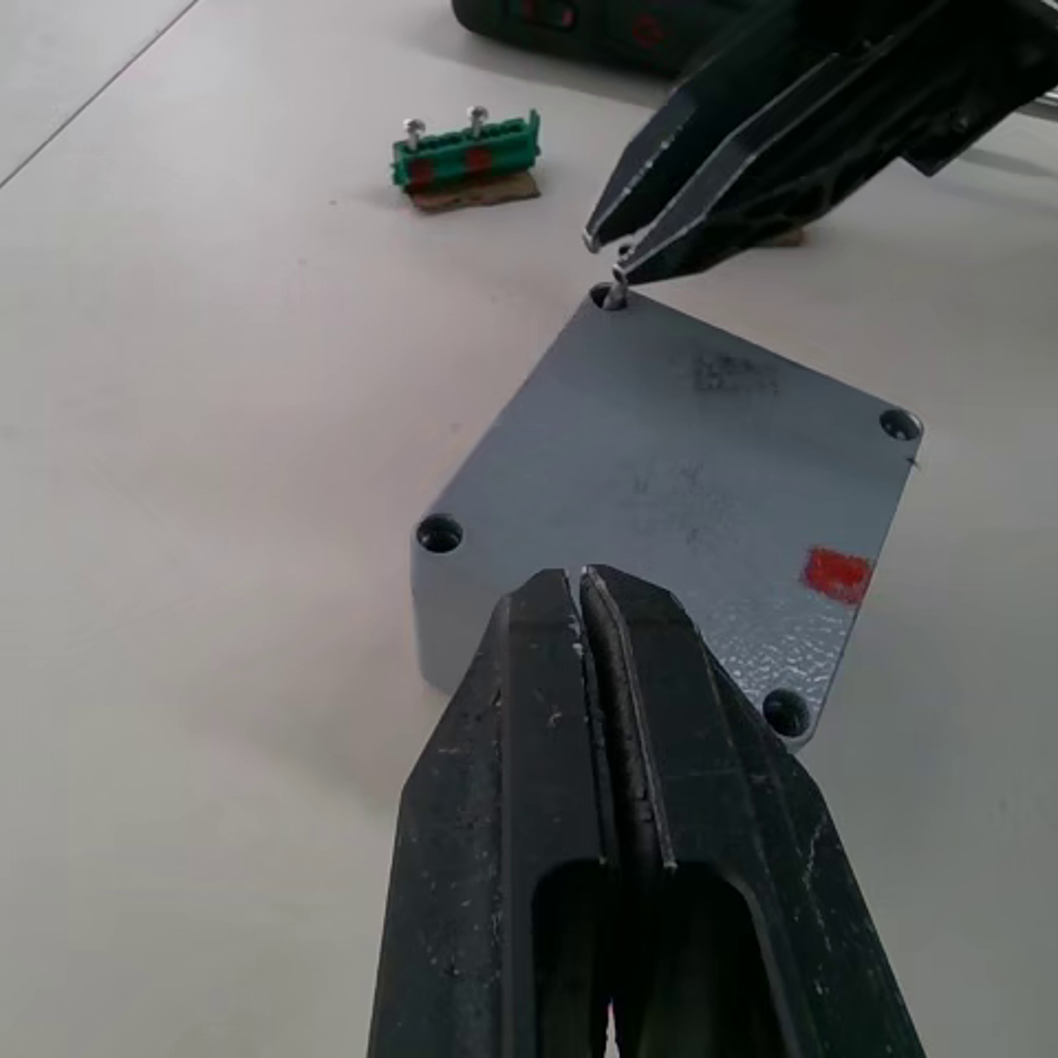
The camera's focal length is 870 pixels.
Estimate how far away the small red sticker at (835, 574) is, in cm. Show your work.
True size ~ 1.1 cm
Edge pixels: (805, 566), (866, 584)
Apparent size = sqrt((866 - 805)**2 + (584 - 566)**2) = 64 px
Depth = focal length * true size / apparent size = 870 * 1.1 / 64 = 15.0 cm
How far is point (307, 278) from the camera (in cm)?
25.7
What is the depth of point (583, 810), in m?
0.06
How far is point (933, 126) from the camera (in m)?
0.15
